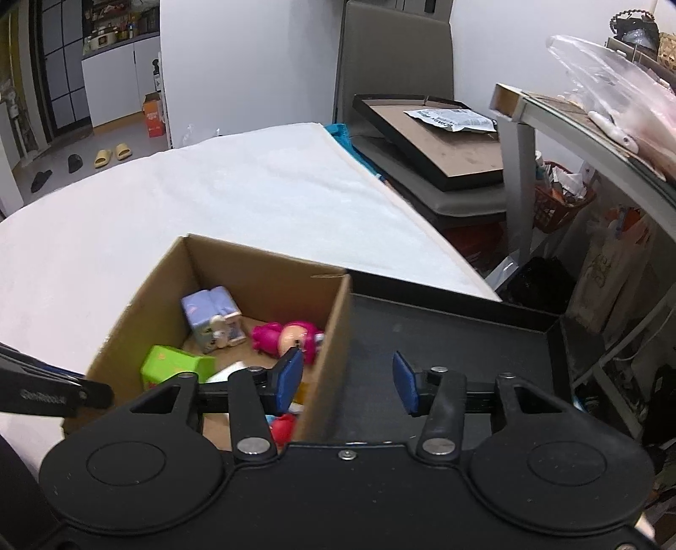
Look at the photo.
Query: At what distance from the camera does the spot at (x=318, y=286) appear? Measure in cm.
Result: 24.4 centimeters
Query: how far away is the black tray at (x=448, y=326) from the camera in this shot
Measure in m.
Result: 0.321 meters
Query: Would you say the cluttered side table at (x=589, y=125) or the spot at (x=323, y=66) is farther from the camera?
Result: the spot at (x=323, y=66)
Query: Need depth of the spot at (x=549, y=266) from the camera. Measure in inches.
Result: 26.9 inches
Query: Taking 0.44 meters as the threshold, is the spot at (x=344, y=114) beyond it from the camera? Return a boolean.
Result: true
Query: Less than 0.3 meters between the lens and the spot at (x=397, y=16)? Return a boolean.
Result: false
